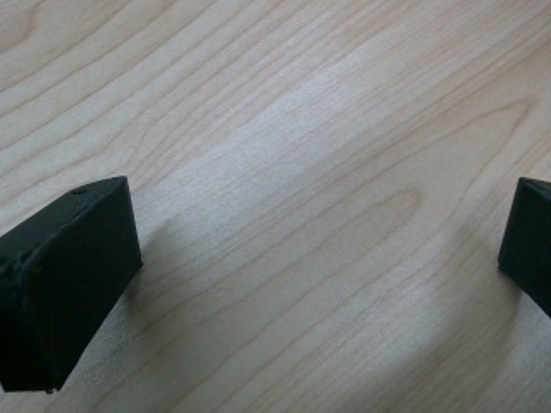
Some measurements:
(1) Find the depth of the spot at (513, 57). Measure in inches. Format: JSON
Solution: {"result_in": 4.6}
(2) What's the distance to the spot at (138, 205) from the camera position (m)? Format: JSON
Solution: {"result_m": 0.103}
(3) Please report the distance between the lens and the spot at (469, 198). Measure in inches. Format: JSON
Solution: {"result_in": 3.9}
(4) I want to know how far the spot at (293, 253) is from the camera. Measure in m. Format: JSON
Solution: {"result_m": 0.097}
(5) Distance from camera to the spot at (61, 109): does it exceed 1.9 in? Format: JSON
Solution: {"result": true}
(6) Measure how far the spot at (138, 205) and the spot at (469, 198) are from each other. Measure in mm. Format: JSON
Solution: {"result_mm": 90}
